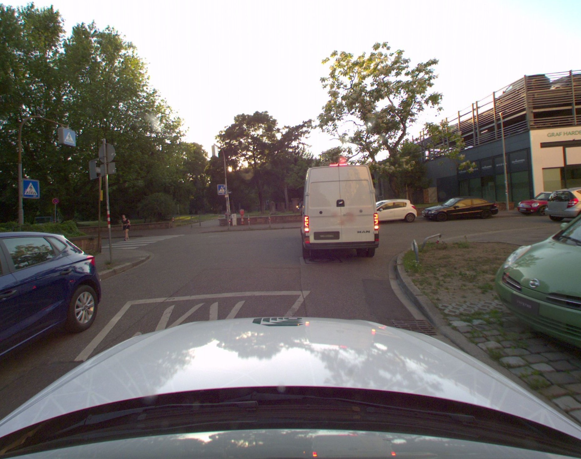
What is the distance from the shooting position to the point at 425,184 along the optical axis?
3232 centimetres

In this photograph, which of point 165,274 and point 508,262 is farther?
point 165,274

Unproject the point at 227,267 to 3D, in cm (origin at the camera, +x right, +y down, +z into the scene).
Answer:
(-167, 95, 791)

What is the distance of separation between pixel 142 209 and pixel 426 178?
93.0 feet

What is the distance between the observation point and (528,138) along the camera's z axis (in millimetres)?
22646

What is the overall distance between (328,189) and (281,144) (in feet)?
129

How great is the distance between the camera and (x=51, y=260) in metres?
3.65

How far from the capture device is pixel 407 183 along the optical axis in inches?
1324

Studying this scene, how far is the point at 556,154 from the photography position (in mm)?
22432

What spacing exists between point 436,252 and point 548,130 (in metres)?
21.4

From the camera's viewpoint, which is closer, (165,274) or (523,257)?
(523,257)

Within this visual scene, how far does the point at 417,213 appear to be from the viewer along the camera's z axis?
2037cm

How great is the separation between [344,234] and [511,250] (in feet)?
13.7

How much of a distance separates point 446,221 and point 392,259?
13163 mm

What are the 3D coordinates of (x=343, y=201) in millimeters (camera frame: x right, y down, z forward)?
(1329, -712, 7786)

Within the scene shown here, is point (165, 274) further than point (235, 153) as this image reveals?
No

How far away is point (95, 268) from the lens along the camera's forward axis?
4341 mm

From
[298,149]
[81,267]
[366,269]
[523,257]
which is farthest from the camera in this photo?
[298,149]

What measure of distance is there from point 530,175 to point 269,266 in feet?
78.7

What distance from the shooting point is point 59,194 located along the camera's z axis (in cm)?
2442

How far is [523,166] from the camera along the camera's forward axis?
23548 mm

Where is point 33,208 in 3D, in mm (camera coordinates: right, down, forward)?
(-28720, -2245, 31953)

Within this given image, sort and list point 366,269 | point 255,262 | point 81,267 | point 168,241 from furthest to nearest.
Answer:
point 168,241
point 255,262
point 366,269
point 81,267
